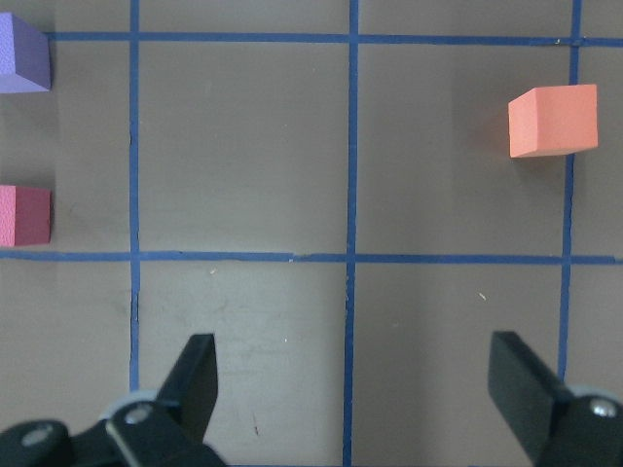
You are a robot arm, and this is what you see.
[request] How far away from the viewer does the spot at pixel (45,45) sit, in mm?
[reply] 489
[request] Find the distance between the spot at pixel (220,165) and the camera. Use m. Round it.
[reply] 0.50
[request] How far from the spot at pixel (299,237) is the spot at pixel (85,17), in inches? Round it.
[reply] 13
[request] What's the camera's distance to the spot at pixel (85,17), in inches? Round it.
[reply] 19
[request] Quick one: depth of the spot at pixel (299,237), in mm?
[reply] 504
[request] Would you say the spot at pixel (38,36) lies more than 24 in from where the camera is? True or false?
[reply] False
